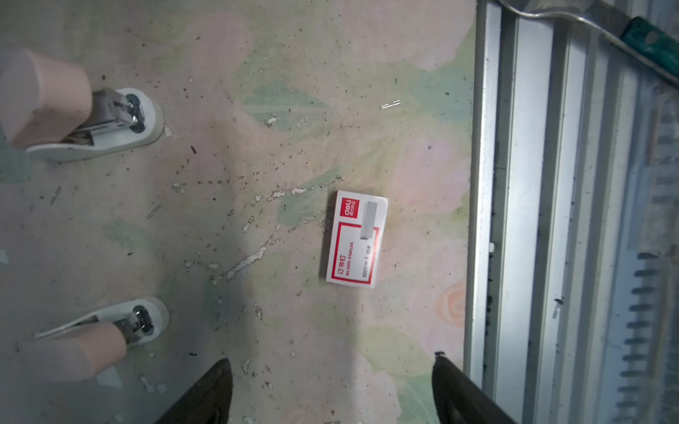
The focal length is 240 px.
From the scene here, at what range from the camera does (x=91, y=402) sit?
0.557ft

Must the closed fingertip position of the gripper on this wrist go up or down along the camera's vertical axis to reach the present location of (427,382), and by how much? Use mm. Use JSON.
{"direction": "down", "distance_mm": 47}

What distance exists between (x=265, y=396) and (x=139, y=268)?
0.117 metres

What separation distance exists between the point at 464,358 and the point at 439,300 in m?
0.044

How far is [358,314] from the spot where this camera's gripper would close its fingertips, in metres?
0.069

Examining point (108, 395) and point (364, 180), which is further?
point (108, 395)

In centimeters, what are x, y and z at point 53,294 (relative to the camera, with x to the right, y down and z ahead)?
(-18.5, 3.8, 15.8)

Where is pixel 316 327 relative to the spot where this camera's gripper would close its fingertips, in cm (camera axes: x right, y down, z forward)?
(-0.9, 0.9, 6.7)

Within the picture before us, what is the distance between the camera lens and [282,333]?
16.2cm

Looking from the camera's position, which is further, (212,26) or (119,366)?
(119,366)

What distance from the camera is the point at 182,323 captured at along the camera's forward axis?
161 millimetres

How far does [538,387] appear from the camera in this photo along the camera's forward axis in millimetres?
165

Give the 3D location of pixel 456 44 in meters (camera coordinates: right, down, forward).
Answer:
(0.072, -0.100, 0.136)

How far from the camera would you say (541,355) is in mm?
162

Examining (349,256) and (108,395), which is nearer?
(349,256)

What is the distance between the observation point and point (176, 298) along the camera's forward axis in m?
0.158

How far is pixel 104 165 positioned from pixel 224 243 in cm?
8.5

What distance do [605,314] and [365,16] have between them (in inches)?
9.10

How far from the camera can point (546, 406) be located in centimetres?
16.7

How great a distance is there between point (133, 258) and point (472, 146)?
223 mm

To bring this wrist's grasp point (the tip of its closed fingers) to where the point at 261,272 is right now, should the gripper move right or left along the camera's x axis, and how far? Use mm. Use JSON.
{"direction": "left", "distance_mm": 44}

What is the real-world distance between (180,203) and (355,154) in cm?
11.3

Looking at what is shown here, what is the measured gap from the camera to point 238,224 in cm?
15.1

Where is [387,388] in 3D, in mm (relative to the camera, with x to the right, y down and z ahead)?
(40, 103, 167)

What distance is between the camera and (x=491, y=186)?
0.484 ft
